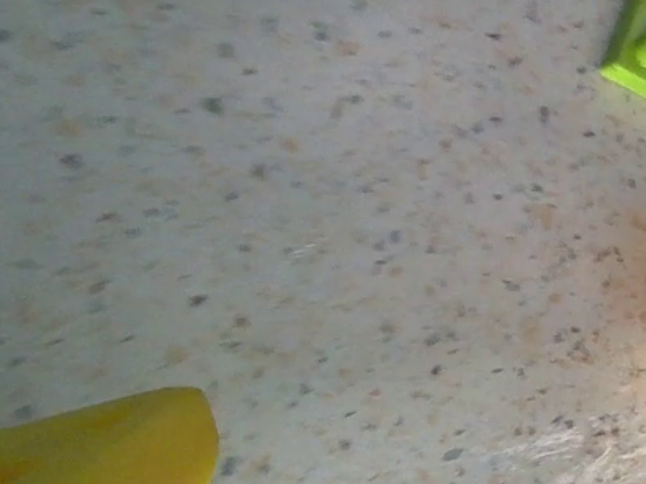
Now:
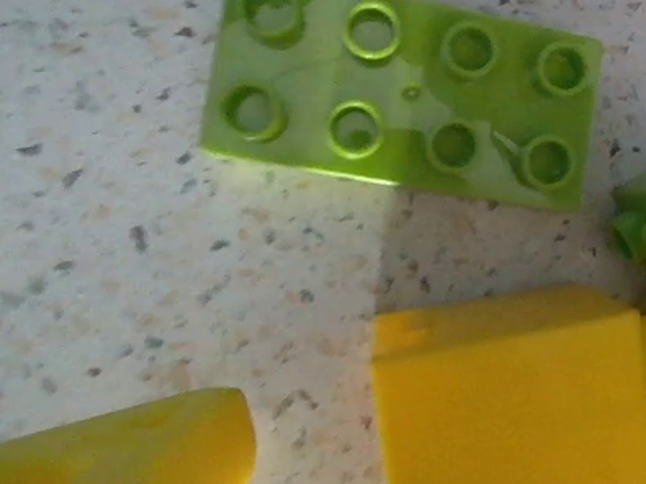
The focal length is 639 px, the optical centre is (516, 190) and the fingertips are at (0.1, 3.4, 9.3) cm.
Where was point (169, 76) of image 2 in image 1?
[584, 13]
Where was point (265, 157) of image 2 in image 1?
out of view
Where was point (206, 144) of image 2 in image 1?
[614, 64]
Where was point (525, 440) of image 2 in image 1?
out of view
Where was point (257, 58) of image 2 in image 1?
out of view
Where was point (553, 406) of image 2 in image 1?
out of view
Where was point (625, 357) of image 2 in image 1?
out of view
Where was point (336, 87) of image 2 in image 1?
out of view
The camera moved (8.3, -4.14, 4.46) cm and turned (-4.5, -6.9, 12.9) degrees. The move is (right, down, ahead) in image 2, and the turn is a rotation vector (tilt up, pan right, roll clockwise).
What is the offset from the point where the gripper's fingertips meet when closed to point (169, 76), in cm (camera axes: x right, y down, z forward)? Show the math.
In image 1: (584, 13)
Lens distortion: small
With the camera's turn undone = (584, 13) rotated by (4.5, 6.9, -12.9) degrees = (616, -66)
Disparity in x = 616 − 169 = 447 px
Pixels from centre = 616 − 516 = 100 px
Depth = (focal length × move right − pixels from centre × move ahead) / disparity = (639 × 8.3 − 100 × 4.46) / 447 = (5303.7 − 446) / 447 = 4857.7 / 447 = 10.9 cm
Right of the camera = (x − centre x) × depth / focal length = (169 − 516) × 10.9 / 639 = -5.9 cm
Down from the camera = (y − centre y) × depth / focal length = (76 − 190) × 10.9 / 639 = -1.9 cm
Offset = (right, down, depth) − fingertips = (-5.9, -1.9, 10.9) − (0.1, 3.4, 9.3) = (-6.0, -5.3, 1.6) cm
Between the fingers? no
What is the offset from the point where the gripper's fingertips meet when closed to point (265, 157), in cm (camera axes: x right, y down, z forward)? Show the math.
In image 1: out of view, so can't triangulate
Depth by eye ≈ 10.1 cm
Right of the camera = (x − centre x) × depth / focal length = (265 − 516) × 10.1 / 639 = -4.0 cm
Down from the camera = (y − centre y) × depth / focal length = (157 − 190) × 10.1 / 639 = -0.5 cm
Offset = (right, down, depth) − fingertips = (-4.0, -0.5, 10.1) − (0.1, 3.4, 9.3) = (-4.1, -3.9, 0.8) cm
Between the fingers? no
